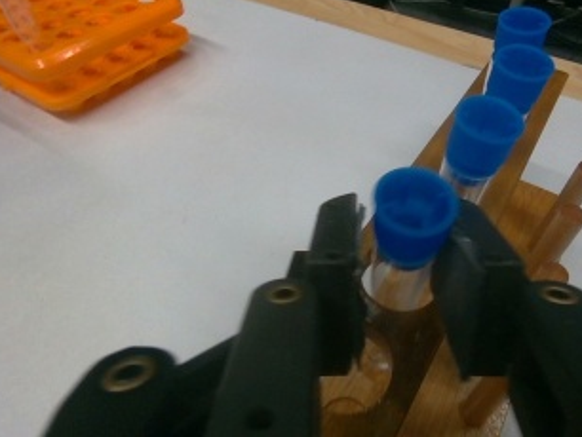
The range from the camera to the blue cap near (x=415, y=196) is 8.5cm.
